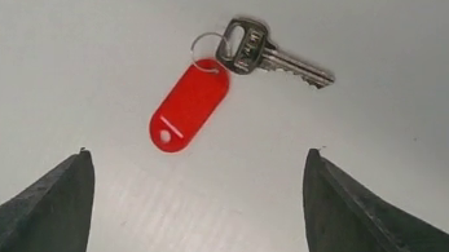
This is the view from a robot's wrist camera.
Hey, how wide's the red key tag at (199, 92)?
21 mm
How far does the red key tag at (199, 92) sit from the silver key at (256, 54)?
31 mm
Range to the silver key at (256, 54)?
245 mm
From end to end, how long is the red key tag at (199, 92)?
49 mm
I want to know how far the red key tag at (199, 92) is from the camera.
253 mm
